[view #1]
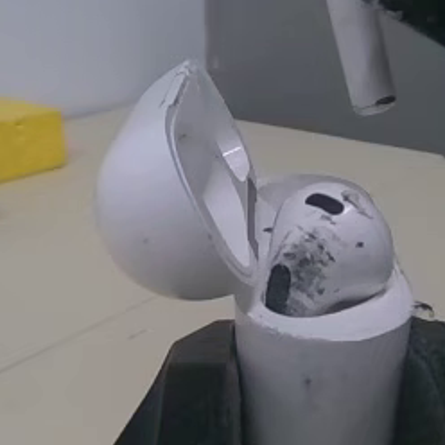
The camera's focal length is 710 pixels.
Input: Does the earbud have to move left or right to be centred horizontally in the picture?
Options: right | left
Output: left
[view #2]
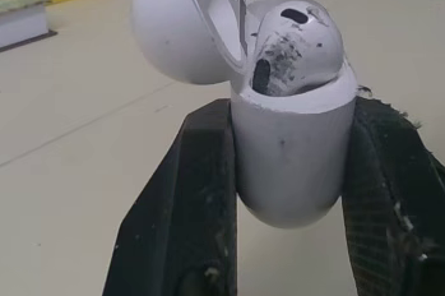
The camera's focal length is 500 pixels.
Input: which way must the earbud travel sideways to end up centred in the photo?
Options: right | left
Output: left
